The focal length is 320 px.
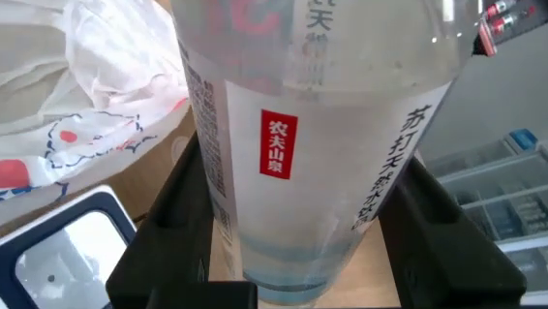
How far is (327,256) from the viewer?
9.9cm

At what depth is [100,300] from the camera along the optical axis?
0.713ft

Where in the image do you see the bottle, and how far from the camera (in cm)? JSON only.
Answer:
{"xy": [312, 139], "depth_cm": 5.9}

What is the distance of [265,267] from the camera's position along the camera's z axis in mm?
104

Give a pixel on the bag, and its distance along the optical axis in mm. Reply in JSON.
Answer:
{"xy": [50, 88], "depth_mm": 292}

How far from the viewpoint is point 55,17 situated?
27.1 centimetres

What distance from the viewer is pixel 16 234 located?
192 millimetres

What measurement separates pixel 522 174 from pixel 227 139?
9.087ft

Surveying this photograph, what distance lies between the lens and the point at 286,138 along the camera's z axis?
0.197 ft

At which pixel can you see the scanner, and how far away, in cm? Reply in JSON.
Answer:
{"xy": [60, 254], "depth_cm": 20.7}

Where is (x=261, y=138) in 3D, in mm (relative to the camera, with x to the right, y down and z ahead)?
(-2, -3, 62)

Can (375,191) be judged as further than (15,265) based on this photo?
No

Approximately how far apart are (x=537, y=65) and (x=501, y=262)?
2747 mm

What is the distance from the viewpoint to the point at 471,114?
7.901 ft

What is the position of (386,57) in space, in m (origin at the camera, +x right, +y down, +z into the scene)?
(0.019, -0.016, 0.052)

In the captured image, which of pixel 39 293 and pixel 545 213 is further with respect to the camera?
pixel 545 213

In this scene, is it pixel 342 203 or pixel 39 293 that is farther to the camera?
pixel 39 293

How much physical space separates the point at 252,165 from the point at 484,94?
8.982 ft

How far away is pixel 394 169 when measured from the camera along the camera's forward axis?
2.88 inches

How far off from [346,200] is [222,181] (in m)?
0.03
